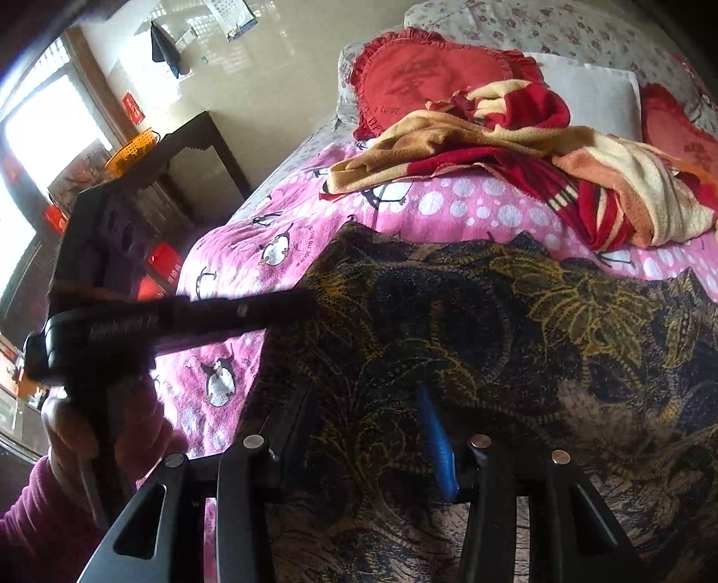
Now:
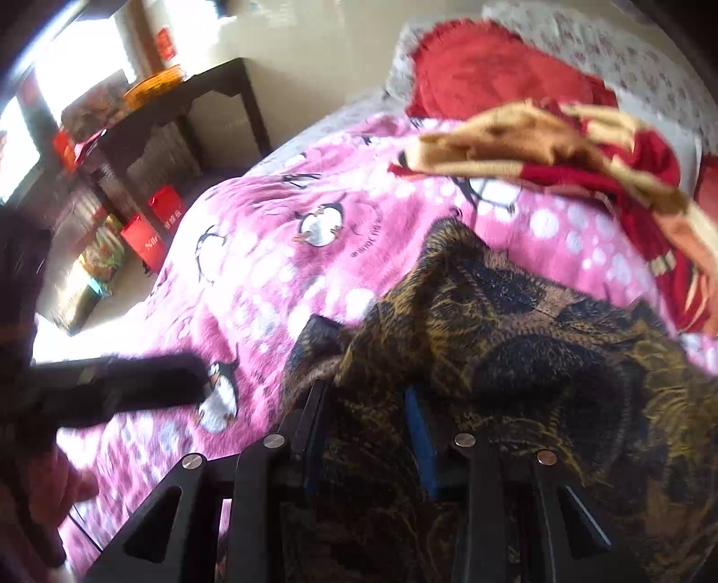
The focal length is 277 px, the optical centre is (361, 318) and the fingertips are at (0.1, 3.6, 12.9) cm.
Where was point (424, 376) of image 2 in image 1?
[335, 317]
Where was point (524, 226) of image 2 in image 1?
[413, 210]
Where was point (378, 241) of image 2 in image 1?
[311, 252]
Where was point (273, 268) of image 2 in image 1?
[247, 286]
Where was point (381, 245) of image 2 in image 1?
[313, 253]
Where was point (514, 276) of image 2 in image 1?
[395, 244]
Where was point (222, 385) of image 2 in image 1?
[224, 374]
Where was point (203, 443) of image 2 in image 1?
[212, 416]
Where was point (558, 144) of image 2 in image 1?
[431, 137]
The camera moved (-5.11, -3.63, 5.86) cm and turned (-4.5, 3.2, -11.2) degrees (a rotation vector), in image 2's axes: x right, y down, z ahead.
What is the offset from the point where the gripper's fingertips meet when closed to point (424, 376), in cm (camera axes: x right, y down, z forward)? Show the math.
Same point in image 1: (335, 317)
Lens distortion: small
Corrected for the turn = (335, 317) rotated by (4.5, -3.2, 11.2) degrees = (322, 289)
Shift in x = 322 - 424 = -102 px
Pixels from centre = 322 - 361 = -39 px
Depth = (focal length * move right - pixels from centre * move ahead) / shift = (277 * (-5.11) - (-39) * 5.86) / (-102) = (-1415.47 - (-228.54)) / (-102) = -1186.93 / (-102) = 11.6 cm
Right of the camera = (x - centre x) * depth / focal length = (424 - 361) * 11.6 / 277 = 2.6 cm
Down from the camera = (y - centre y) * depth / focal length = (376 - 318) * 11.6 / 277 = 2.4 cm
From the fingertips = (right, down, depth) - fingertips = (2.6, 2.4, 11.6) - (0.1, 3.6, 12.9) = (2.5, -1.2, -1.3) cm
Is that point where the fingertips would close? maybe
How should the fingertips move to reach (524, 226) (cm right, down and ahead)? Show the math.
Same point in image 1: (413, 210)
Lens distortion: too large to triangulate
Estimated depth ≈ 13.9 cm
Right of the camera ≈ 9.8 cm
Down from the camera ≈ -5.5 cm
From the fingertips = (right, down, depth) - fingertips = (9.8, -5.5, 13.9) - (0.1, 3.6, 12.9) = (9.7, -9.1, 1.0) cm
Is that point where the fingertips would close? no
